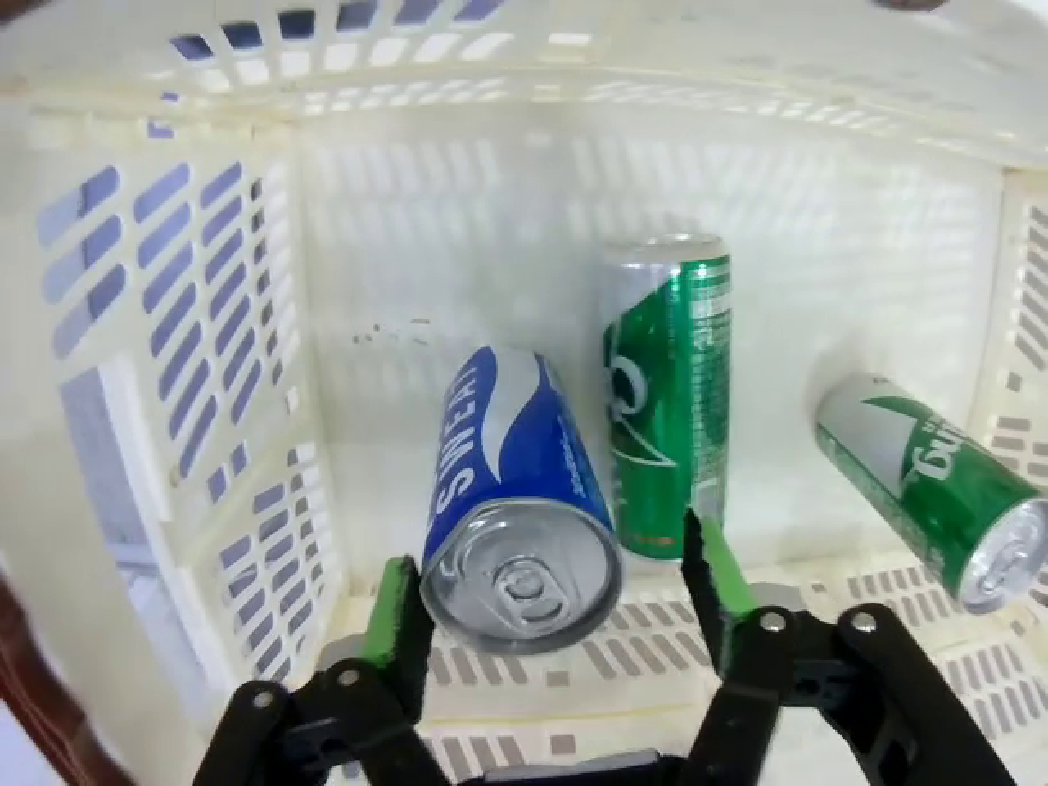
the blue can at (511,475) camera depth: 14.8 centimetres.
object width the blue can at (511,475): 4.7 centimetres.
